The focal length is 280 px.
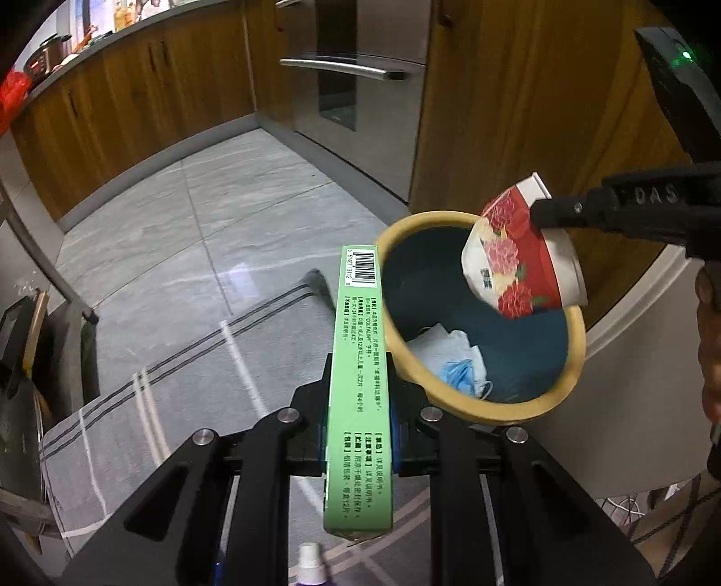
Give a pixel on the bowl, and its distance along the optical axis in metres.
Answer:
(518, 257), 0.153 metres

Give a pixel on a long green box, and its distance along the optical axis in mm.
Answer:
[360,360], 92 mm

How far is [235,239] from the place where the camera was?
2.252 ft

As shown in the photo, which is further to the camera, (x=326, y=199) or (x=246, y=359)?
(x=326, y=199)

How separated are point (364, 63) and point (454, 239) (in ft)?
1.44

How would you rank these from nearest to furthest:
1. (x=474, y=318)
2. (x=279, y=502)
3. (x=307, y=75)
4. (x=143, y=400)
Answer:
(x=279, y=502), (x=143, y=400), (x=474, y=318), (x=307, y=75)

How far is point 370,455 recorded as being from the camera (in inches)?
2.71

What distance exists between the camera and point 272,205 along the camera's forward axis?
2.539 ft

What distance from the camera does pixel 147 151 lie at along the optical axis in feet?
2.89

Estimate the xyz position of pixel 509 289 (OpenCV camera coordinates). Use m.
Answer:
(0.097, -0.004, 0.158)

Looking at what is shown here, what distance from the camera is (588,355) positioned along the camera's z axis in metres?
0.24

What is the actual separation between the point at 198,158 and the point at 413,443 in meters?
1.40

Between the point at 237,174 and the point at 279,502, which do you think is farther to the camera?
the point at 237,174

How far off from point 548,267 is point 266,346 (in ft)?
0.80

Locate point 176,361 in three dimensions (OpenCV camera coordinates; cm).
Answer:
(-19.1, 7.0, 24.2)

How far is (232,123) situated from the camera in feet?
3.53

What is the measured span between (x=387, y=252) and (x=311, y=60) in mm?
597

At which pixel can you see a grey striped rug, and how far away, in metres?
(180, 383), 0.229 metres

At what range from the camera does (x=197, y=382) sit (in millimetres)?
232

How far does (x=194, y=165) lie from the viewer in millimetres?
987
